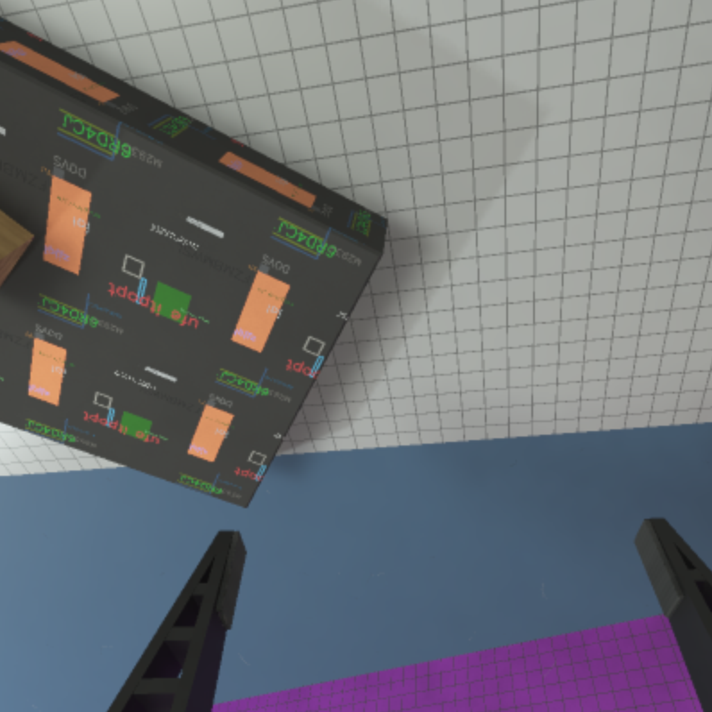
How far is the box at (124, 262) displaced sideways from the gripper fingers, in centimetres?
Estimate: 7.9 centimetres to the left.
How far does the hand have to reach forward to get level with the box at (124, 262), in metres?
Roughly 0.059 metres.
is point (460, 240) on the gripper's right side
yes
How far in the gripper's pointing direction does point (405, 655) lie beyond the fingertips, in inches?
Close to 2.6 inches.
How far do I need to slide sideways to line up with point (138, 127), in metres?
0.067 metres to the left or so.
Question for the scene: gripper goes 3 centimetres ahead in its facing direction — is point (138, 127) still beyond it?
yes
